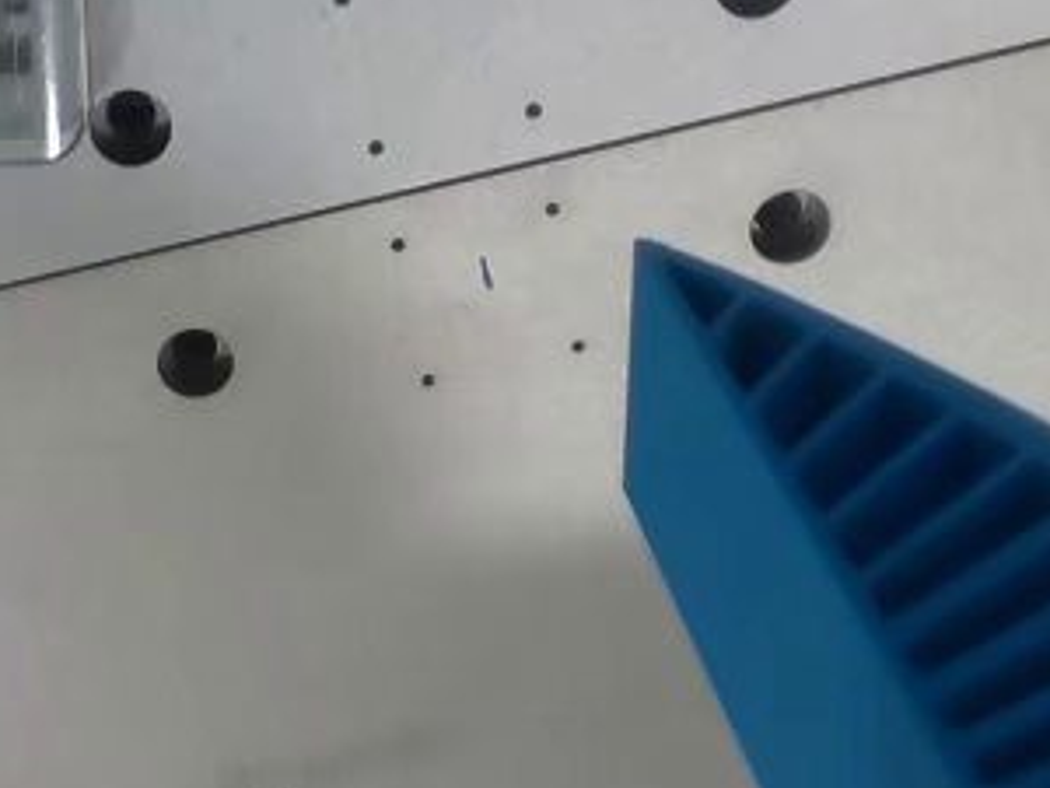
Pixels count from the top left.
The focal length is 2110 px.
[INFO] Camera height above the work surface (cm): 44.2
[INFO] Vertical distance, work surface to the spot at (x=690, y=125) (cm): 0.0
